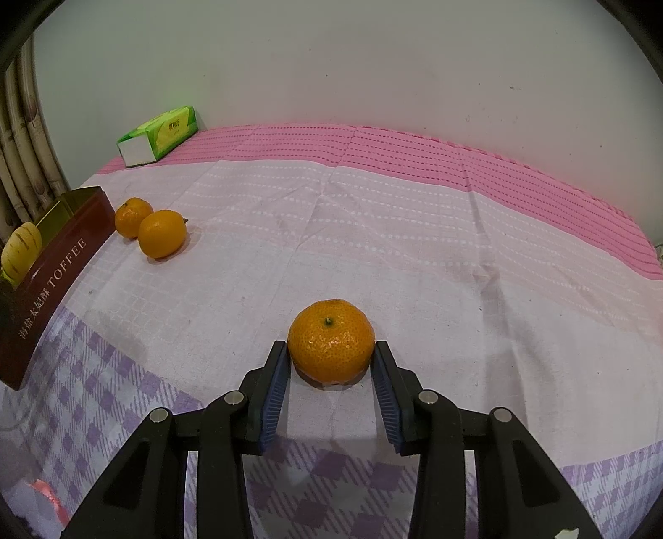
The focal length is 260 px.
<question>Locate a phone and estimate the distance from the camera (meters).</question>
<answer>Phone not found.</answer>
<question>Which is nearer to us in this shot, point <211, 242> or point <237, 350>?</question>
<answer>point <237, 350></answer>
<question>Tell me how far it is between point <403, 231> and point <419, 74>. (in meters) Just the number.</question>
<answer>0.267</answer>
